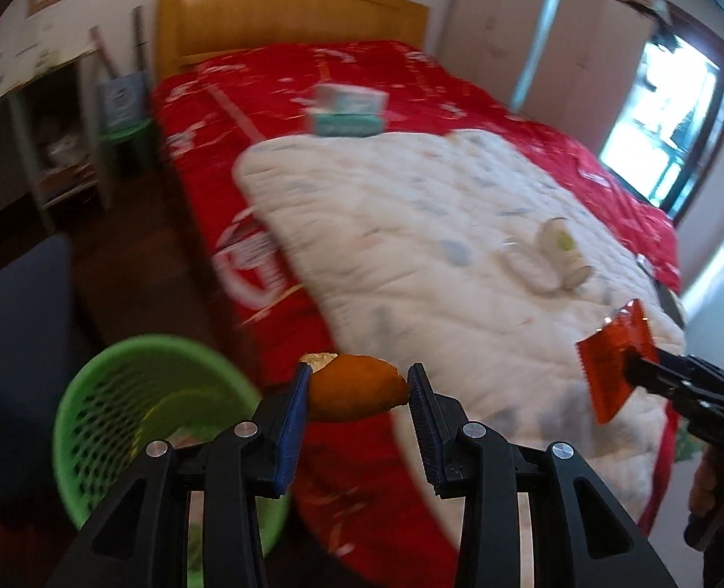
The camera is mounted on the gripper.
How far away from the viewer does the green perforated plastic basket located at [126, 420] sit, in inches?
Approximately 11.8 inches.
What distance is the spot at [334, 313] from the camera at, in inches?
Close to 11.3 inches.
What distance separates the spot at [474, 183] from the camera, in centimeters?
The camera is 50.2 centimeters from the spot at [474, 183].
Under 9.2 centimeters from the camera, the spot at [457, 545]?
no
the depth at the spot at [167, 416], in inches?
Around 15.4 inches.
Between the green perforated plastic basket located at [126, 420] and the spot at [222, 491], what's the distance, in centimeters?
Close to 40.9 centimeters.
